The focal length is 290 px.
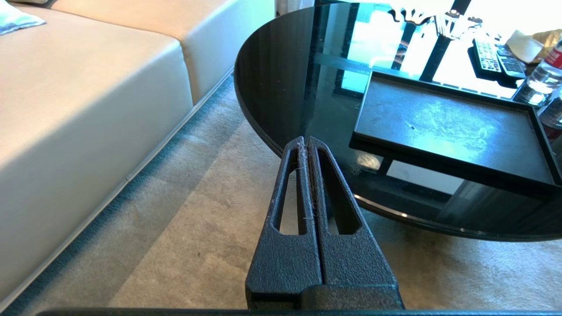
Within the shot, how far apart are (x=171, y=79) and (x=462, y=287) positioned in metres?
1.059

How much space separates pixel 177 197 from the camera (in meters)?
0.983

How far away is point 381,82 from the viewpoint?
2.225 ft

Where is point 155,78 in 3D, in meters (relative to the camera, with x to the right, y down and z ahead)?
(-0.365, -0.249, 0.825)

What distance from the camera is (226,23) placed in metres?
1.127

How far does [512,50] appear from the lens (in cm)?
83.0

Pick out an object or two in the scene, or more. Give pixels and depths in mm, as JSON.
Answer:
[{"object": "cream sofa", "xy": [87, 87], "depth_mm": 661}]

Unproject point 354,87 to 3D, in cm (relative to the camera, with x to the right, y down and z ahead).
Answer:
(17.0, -18.3, 67.5)

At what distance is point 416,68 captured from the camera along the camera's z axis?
0.756m

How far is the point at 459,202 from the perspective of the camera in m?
0.455

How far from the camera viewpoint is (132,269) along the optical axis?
2.647ft

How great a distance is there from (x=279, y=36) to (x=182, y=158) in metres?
0.584

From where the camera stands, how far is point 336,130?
0.565 m

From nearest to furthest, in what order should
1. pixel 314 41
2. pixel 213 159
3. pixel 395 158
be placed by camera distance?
1. pixel 395 158
2. pixel 314 41
3. pixel 213 159

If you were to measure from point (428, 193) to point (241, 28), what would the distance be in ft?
3.625

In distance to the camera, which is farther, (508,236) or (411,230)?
(411,230)

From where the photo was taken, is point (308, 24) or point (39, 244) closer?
point (39, 244)

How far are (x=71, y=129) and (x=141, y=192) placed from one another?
1.376 ft
